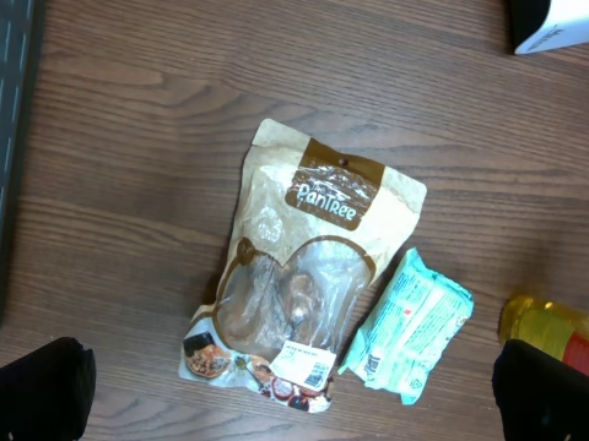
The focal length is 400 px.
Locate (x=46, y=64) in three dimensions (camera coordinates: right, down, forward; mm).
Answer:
(-204, -129, 318)

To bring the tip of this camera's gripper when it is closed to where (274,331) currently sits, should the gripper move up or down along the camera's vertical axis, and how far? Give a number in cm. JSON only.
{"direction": "down", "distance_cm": 5.5}

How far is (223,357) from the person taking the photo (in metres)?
0.33

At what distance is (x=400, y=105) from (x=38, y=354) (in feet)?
1.10

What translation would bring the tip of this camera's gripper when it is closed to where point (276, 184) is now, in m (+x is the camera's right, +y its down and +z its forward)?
(-0.011, -0.064, 0.233)

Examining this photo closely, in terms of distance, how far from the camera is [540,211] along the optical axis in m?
0.38

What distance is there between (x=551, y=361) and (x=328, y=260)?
0.26 meters

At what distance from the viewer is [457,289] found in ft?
1.11

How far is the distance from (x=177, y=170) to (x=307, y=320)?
16.7 centimetres

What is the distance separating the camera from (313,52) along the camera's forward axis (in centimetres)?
34.1

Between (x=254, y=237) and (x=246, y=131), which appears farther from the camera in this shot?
(x=246, y=131)

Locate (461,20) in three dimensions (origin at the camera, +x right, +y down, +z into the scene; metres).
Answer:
(0.147, -0.176, 0.353)

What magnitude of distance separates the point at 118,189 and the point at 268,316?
6.53 inches

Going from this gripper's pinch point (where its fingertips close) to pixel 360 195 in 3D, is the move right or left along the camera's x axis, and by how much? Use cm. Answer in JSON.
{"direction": "right", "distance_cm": 5.9}

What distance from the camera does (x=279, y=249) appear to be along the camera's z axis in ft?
1.06

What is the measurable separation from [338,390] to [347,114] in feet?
0.83

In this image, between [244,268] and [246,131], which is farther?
[246,131]

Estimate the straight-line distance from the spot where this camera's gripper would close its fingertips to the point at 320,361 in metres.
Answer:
0.25

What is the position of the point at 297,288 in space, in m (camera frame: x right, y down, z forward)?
(0.002, 0.057, 0.331)

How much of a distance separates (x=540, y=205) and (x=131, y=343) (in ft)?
1.29

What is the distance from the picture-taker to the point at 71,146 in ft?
1.07

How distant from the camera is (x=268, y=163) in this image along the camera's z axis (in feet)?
1.07

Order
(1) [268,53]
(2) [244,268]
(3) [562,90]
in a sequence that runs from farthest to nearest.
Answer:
(3) [562,90], (1) [268,53], (2) [244,268]

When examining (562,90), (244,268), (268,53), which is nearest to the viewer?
(244,268)

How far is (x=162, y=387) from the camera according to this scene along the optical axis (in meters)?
0.35

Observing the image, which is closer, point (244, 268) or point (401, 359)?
point (244, 268)

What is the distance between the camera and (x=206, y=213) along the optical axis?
343 mm
